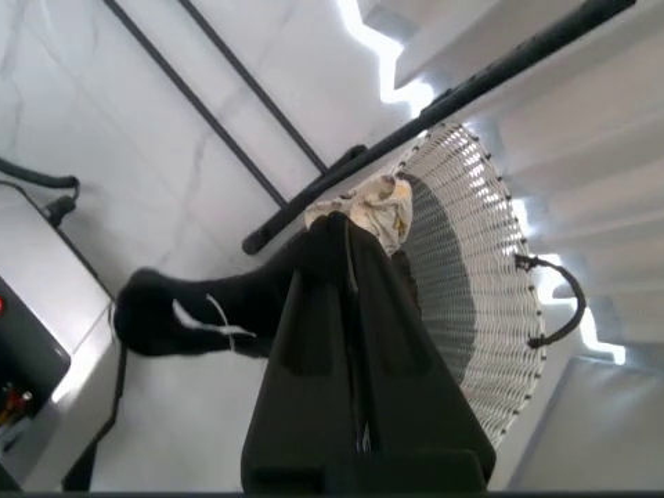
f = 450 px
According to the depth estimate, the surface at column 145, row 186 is 0.90 meters from the camera.
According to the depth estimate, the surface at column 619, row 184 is 1.09 meters from the camera.
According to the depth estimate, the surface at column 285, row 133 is 1.06 meters from the camera.
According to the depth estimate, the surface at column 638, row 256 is 1.16 meters from the camera.
